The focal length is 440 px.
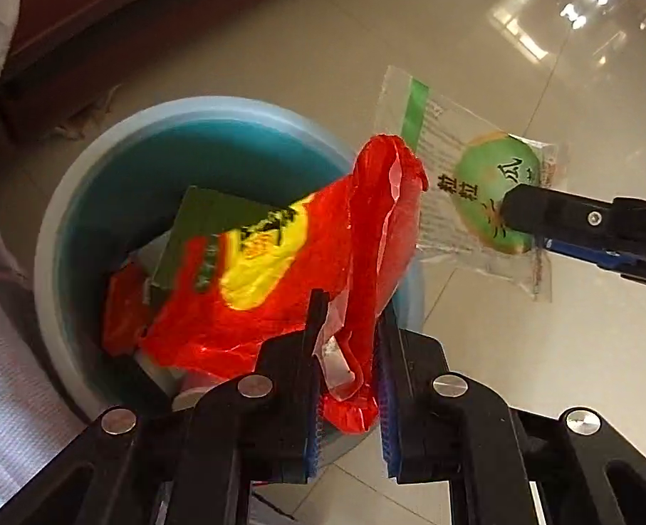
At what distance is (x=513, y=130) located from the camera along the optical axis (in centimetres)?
103.6

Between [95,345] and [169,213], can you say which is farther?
[169,213]

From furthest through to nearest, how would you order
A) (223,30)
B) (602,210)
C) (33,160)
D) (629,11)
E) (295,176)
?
(629,11) > (223,30) > (33,160) > (295,176) > (602,210)

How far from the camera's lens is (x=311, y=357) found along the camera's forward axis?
9.3cm

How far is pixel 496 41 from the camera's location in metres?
1.149

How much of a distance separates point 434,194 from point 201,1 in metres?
0.548

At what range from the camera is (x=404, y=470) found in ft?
0.227

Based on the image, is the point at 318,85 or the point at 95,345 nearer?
the point at 95,345

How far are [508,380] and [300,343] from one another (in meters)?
0.834

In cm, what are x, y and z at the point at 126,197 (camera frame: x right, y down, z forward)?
(-13.5, -4.0, 27.7)

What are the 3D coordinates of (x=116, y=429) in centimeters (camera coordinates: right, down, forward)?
(-3.7, 3.1, 6.9)

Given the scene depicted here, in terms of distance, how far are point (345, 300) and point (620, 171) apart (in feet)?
4.997

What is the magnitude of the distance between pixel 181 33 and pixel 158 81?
0.521 feet

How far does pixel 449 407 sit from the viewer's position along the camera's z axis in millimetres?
74

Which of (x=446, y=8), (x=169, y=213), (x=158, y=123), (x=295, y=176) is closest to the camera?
(x=158, y=123)

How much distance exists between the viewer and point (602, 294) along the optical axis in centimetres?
99.2

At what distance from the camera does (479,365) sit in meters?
0.791

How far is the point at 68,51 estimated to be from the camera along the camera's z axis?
391 mm

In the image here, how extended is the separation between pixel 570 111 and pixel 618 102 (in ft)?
1.527

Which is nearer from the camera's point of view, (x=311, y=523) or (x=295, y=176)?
(x=295, y=176)

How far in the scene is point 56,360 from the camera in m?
0.184

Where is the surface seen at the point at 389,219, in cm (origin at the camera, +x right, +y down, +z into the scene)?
(1.6, -1.0, 10.5)
